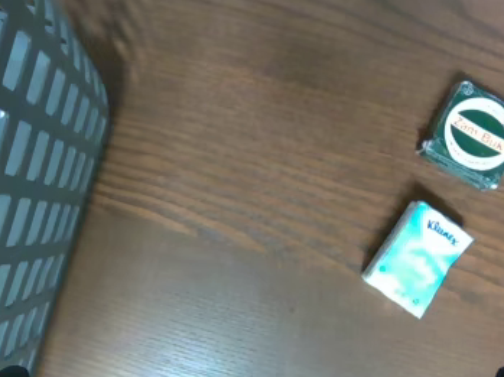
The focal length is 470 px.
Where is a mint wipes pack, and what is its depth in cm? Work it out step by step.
Location: (428, 241)
Edges: (390, 297), (446, 216)
Apparent span = √((446 − 390)² + (297 − 216)²) = 98 px
Actual span ≈ 7.3 cm
Depth = focal length × actual span ÷ apparent span = 470 × 7.3 ÷ 98 = 35.0 cm
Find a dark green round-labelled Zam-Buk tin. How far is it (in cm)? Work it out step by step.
Location: (481, 126)
Edges: (455, 174), (497, 96)
Apparent span = √((497 − 455)² + (174 − 96)²) = 89 px
Actual span ≈ 6.7 cm
Depth = focal length × actual span ÷ apparent span = 470 × 6.7 ÷ 89 = 35.4 cm
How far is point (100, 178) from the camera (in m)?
0.387
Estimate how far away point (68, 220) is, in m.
0.344
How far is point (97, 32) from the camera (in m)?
0.392
